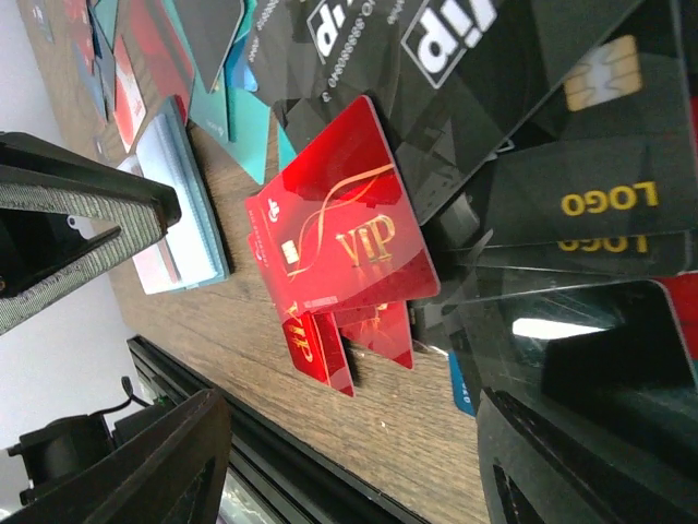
If the black VIP card near 454,71 were moved to exactly where the red card near 384,333 is, would it look bigger in the photo?
Answer:
No
If a scanner read this picture from top to bottom, which of the black VIP card near 454,71 or the red card near 384,333 would get scanned first?
Answer:
The black VIP card
